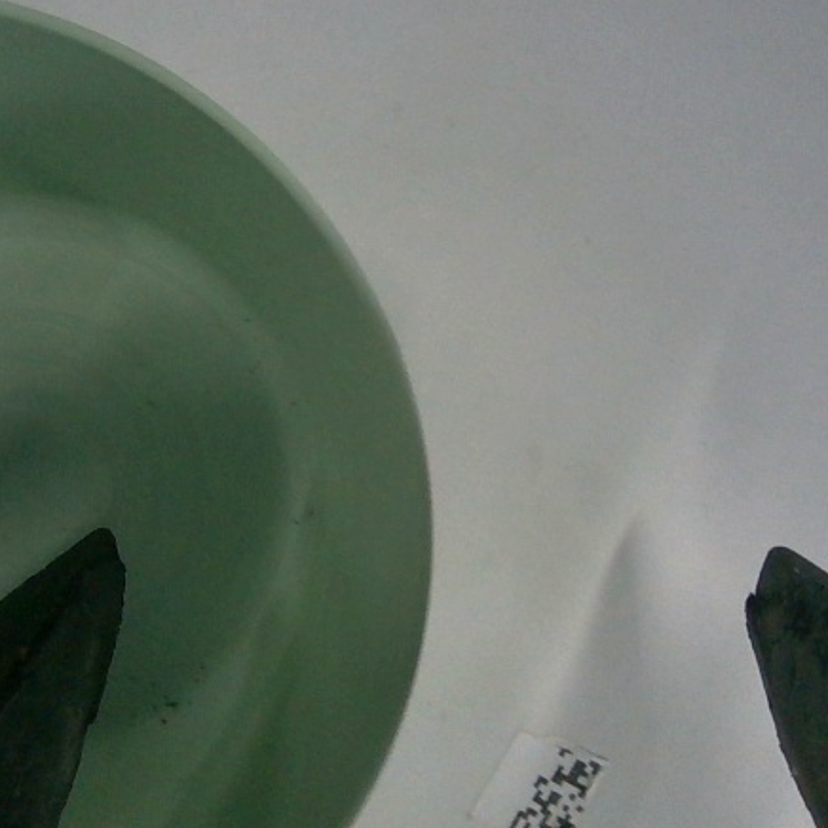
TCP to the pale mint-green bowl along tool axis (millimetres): 35
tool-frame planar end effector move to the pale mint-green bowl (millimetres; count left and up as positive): [59, 21]
